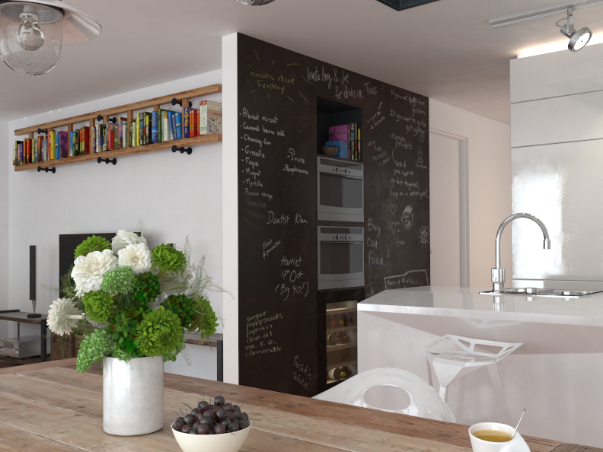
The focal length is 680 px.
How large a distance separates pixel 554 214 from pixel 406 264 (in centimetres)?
160

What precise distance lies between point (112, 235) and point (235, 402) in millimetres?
4240

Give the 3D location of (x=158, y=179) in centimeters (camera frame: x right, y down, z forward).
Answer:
(-119, -38, 564)

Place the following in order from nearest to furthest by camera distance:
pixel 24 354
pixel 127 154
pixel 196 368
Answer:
pixel 196 368 → pixel 127 154 → pixel 24 354

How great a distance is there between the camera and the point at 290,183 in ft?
15.3

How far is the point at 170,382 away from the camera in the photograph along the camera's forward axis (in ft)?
6.63

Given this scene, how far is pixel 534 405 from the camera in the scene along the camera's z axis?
2.73 meters

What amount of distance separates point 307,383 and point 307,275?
0.76m

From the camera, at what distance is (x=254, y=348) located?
14.3 ft

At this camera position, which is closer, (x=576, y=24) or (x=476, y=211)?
(x=576, y=24)

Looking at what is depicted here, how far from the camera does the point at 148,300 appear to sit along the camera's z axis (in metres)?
1.44

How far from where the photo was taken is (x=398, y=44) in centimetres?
458

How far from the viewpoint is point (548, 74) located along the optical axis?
4.55 m

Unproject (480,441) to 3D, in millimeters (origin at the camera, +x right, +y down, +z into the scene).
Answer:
(312, 375, 1164)

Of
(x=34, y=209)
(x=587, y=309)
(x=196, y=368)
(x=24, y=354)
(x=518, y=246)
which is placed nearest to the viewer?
(x=587, y=309)

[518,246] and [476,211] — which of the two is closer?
[518,246]

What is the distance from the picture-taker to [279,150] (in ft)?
15.1

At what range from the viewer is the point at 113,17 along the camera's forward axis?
13.2ft

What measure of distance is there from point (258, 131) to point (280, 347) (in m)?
1.45

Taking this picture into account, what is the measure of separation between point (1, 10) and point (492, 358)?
2.07m

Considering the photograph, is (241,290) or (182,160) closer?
(241,290)

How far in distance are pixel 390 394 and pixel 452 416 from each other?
1009mm

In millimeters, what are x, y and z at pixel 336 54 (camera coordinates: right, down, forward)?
(246, -1218, 4811)
